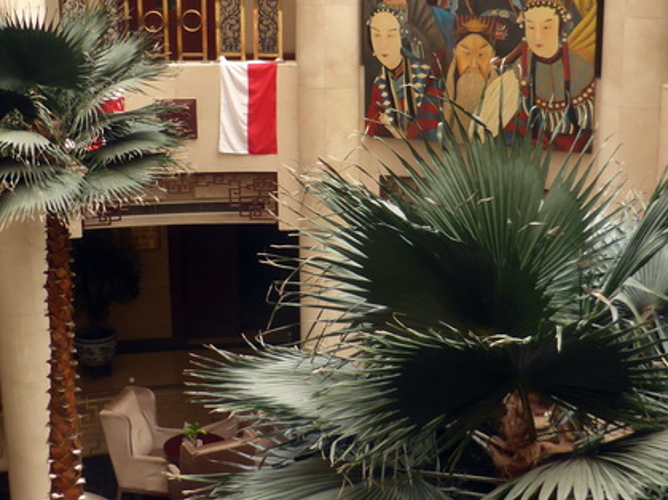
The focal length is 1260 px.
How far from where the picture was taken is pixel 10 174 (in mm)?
9831

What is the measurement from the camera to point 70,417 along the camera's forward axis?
11443 mm

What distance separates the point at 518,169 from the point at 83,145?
6332mm

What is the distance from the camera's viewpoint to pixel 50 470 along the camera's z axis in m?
12.2

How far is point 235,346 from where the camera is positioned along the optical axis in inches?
710

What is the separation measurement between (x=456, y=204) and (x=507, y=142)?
0.32 metres

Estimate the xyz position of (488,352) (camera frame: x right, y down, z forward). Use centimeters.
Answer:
(53, 35, 431)

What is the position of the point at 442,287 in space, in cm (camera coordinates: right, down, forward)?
(37, 13, 431)

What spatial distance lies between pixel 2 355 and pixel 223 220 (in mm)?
2565

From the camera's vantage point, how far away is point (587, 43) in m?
11.6

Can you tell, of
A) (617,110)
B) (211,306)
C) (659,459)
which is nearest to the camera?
(659,459)

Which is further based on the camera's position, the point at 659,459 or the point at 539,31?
the point at 539,31

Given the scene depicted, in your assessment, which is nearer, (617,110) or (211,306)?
(617,110)

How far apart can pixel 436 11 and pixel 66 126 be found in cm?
394

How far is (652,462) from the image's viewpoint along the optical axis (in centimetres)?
417

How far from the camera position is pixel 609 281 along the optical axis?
14.9 feet

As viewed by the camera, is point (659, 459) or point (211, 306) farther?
point (211, 306)

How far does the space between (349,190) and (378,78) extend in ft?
27.1

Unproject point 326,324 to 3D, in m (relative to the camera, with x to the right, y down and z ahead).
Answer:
(-0.03, 0.30, 5.14)

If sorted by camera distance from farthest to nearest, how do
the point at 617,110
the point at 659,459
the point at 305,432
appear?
the point at 617,110
the point at 305,432
the point at 659,459

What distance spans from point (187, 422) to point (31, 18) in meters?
5.96

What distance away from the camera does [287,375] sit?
16.9ft

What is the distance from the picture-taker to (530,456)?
481 centimetres
